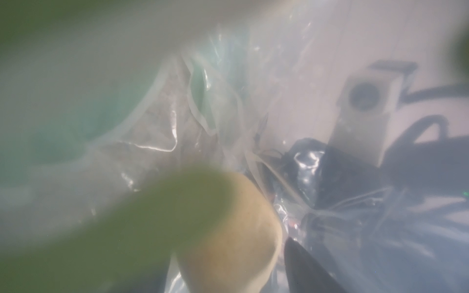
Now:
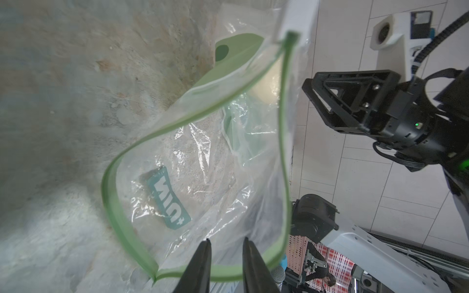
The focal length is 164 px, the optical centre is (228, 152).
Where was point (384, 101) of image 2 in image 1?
moved
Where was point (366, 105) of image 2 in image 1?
moved
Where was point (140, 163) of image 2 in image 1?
moved
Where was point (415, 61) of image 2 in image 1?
moved
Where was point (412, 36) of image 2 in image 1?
moved
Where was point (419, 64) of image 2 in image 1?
moved
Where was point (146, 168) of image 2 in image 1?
moved
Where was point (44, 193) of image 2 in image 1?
moved
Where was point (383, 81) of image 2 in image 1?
moved
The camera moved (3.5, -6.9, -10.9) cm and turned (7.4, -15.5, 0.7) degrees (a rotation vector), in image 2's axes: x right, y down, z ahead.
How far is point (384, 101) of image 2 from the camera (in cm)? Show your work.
Same point in image 1: it moved, so can't triangulate
Depth by eye: about 20.3 cm
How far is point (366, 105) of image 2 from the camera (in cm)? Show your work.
Same point in image 1: it moved, so can't triangulate
Depth by eye: about 21.3 cm
